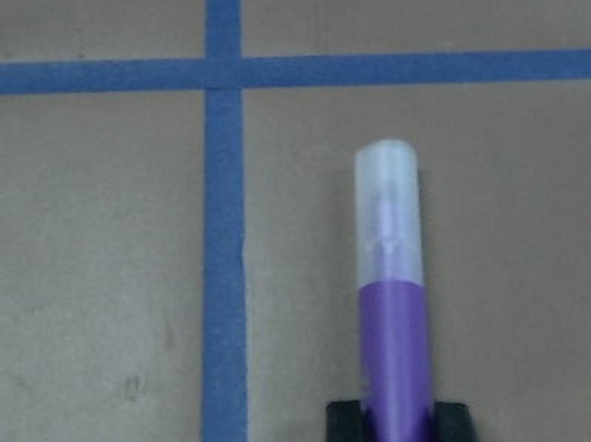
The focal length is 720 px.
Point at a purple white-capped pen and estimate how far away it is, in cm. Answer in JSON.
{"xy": [398, 399], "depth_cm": 14.2}
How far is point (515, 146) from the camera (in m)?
0.192
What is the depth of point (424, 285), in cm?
17.5
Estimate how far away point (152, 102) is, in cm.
19.2
